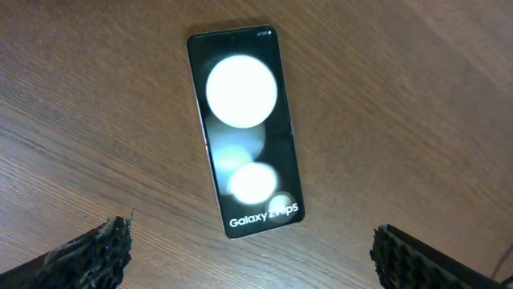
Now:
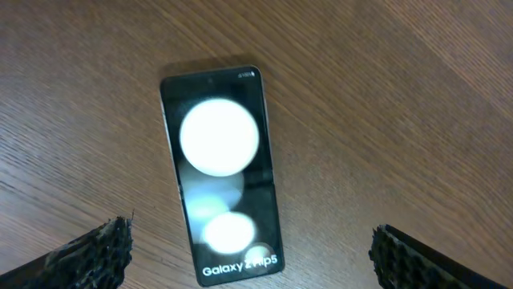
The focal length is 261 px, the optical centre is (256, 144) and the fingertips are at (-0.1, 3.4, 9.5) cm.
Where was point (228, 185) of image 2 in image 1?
[251, 136]
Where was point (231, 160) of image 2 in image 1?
[253, 112]
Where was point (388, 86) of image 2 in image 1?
[384, 45]
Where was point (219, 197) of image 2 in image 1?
[243, 148]
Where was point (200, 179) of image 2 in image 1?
[226, 131]
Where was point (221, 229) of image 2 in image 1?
[246, 179]
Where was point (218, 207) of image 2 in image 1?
[243, 158]
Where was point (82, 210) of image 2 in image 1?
[112, 168]
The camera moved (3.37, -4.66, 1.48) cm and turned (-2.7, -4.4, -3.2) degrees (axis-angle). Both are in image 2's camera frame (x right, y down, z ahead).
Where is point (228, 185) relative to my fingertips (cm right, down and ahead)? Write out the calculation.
Match in image 1: (251, 136)
Lens distortion: small
Without the rotation = (251, 136) rotated by (2.7, 4.4, 3.2) degrees = (272, 124)
Shift in y = 124 - 185 = -61 px
Pixels from centre = 124 - 144 = -20 px
Depth = (focal length * move down - pixels from centre * move ahead) / shift = (261 * (-4.66) - (-20) * 1.48) / (-61) = (-1216.26 - (-29.6)) / (-61) = -1186.66 / (-61) = 19.5 cm
Right of the camera = (x - centre x) * depth / focal length = (228 - 256) * 19.5 / 261 = -2.1 cm
Down from the camera = (y - centre y) * depth / focal length = (185 - 144) * 19.5 / 261 = 3.1 cm
From the fingertips = (right, down, depth) - fingertips = (-2.1, 3.1, 19.5) - (-0.1, 3.4, 9.5) = (-2.0, -0.3, 10.0) cm
Between the fingers? no
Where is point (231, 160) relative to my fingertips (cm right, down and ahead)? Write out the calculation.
Match in image 1: (253, 112)
Lens distortion: small
Without the rotation = (253, 112) rotated by (2.7, 4.4, 3.2) degrees = (275, 100)
Shift in y = 100 - 160 = -60 px
Pixels from centre = 100 - 144 = -44 px
Depth = (focal length * move down - pixels from centre * move ahead) / shift = (261 * (-4.66) - (-44) * 1.48) / (-60) = (-1216.26 - (-65.12)) / (-60) = -1151.14 / (-60) = 19.2 cm
Right of the camera = (x - centre x) * depth / focal length = (231 - 256) * 19.2 / 261 = -1.8 cm
Down from the camera = (y - centre y) * depth / focal length = (160 - 144) * 19.2 / 261 = 1.2 cm
From the fingertips = (right, down, depth) - fingertips = (-1.8, 1.2, 19.2) - (-0.1, 3.4, 9.5) = (-1.7, -2.2, 9.7) cm
Between the fingers? no
